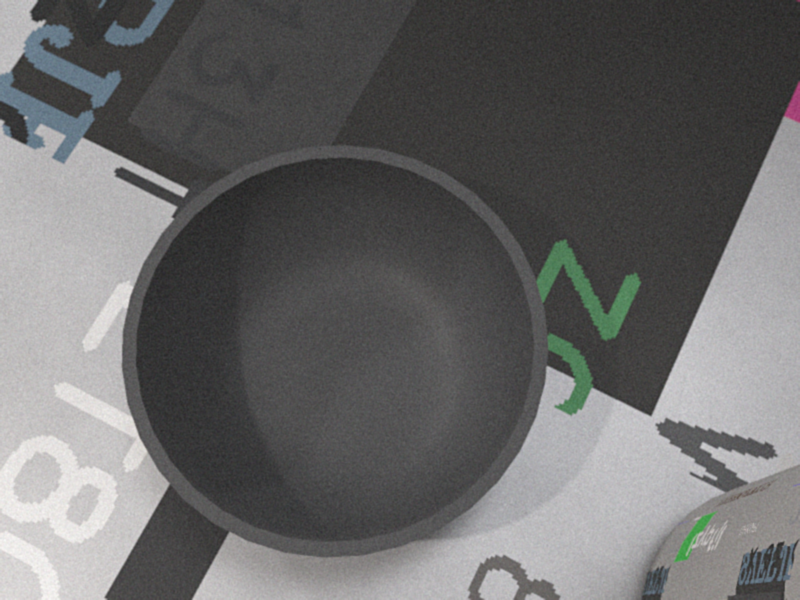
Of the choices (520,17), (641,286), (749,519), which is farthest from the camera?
(520,17)

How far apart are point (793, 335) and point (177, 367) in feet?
0.487

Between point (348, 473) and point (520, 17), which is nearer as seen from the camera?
point (348, 473)

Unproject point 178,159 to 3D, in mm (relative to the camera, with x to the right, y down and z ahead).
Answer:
(-57, -36, 262)

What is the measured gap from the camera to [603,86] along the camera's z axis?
0.270m

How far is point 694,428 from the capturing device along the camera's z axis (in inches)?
9.57

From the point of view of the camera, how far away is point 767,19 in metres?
0.277

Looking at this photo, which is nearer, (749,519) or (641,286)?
(749,519)

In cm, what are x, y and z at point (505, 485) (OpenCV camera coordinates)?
(2.5, 4.3, 23.8)

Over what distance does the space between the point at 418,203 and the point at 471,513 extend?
73 mm

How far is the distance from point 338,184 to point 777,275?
112 millimetres

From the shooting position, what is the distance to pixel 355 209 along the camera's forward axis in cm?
24.2

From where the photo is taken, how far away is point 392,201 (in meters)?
0.239

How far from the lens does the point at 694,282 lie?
25.4 centimetres

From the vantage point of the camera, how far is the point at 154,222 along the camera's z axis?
257 mm

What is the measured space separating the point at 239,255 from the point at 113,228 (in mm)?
38

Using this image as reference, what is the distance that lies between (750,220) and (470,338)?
0.081 meters

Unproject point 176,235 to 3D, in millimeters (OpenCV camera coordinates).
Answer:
(-49, -14, 222)

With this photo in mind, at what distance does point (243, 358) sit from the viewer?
0.242 metres

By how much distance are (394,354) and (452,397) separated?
0.057ft

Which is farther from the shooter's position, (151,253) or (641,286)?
(641,286)

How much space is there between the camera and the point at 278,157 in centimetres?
22.8

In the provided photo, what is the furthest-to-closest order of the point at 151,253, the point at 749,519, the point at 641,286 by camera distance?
the point at 641,286 → the point at 151,253 → the point at 749,519
